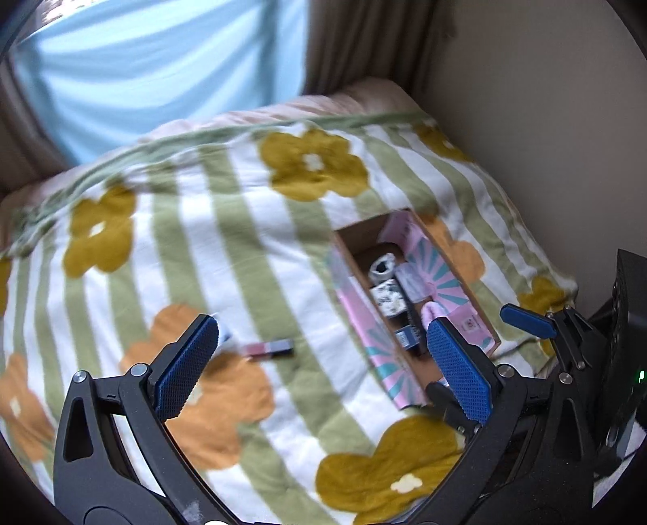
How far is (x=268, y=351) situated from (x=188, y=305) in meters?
0.17

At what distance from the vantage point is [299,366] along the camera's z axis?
0.38 meters

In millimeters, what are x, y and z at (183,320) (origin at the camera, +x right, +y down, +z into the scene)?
(-250, 132, 382)

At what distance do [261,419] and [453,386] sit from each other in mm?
361

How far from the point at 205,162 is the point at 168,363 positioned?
58.7cm

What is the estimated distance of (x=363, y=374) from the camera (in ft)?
1.26

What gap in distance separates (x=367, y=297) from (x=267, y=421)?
0.26m

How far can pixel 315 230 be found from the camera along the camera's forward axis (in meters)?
0.50

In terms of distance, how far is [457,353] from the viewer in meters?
0.08

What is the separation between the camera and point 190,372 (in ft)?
0.26

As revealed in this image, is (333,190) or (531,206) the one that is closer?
(333,190)

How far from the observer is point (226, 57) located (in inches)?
27.01

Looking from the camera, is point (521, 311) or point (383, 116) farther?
point (383, 116)

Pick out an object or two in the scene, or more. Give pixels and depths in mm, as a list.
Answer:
- bed (227, 250): 454 mm

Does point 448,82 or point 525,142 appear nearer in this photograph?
point 525,142

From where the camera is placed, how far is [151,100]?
0.66 m

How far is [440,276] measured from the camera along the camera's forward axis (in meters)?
0.43

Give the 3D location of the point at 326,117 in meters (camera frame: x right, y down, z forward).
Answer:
(0.009, -0.397, 0.692)
